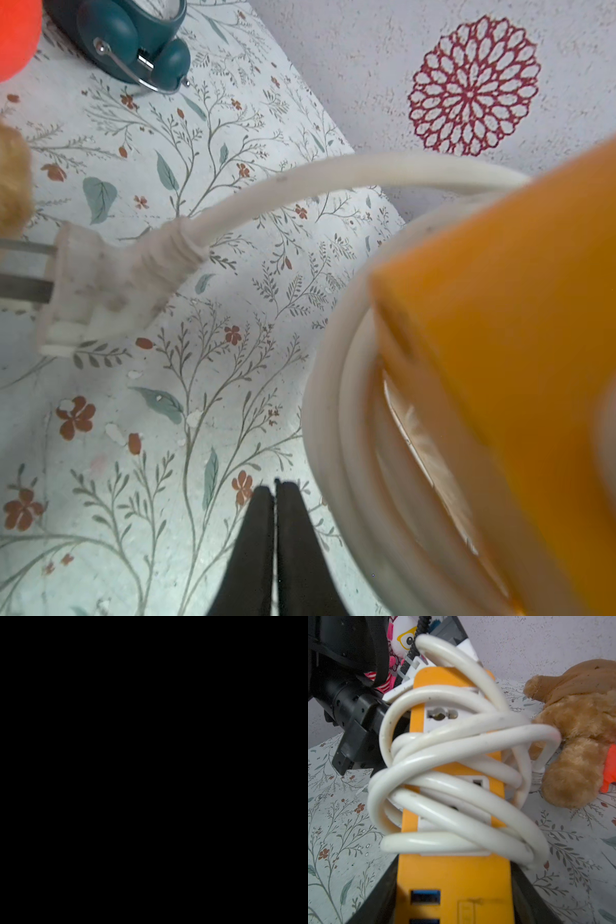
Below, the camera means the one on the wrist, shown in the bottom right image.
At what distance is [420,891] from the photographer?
6.8 centimetres

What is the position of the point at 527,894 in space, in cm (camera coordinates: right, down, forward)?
(2.7, 4.8, 7.3)

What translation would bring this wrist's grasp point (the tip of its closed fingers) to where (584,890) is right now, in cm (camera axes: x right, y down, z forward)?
(12.8, 6.6, 8.9)

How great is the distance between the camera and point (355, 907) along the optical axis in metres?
0.199

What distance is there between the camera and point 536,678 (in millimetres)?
333

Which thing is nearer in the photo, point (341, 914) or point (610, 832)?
point (341, 914)

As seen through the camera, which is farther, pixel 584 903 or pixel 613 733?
pixel 613 733

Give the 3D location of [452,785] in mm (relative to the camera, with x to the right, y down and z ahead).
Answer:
(-4, 5, 67)

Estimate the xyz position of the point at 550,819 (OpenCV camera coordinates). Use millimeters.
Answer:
(120, 63, 240)

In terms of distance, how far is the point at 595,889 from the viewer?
0.184 meters

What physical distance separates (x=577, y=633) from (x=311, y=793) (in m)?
0.721

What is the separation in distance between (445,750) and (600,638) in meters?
0.566

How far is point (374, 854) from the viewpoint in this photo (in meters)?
0.240

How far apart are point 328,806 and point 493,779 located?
36.7 cm

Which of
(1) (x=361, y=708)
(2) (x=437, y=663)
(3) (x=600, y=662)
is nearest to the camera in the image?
(2) (x=437, y=663)

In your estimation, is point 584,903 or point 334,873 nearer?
point 584,903

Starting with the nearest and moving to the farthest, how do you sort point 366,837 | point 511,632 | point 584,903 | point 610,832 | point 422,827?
point 422,827 → point 584,903 → point 610,832 → point 366,837 → point 511,632

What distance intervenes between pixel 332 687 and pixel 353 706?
3.2cm

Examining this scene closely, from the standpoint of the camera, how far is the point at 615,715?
226 mm

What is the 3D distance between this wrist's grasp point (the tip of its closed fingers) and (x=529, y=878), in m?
0.146

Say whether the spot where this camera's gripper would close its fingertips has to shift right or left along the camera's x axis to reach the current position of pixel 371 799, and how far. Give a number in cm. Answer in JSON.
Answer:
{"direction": "left", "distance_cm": 3.4}

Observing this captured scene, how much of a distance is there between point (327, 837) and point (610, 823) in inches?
16.10

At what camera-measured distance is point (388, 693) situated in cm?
15.9

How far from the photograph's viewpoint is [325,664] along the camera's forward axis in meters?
0.149

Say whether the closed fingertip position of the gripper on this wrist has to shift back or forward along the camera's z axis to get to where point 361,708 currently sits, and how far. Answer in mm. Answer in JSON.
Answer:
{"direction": "forward", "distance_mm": 34}

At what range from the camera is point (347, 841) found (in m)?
0.260

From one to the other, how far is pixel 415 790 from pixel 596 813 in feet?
0.854
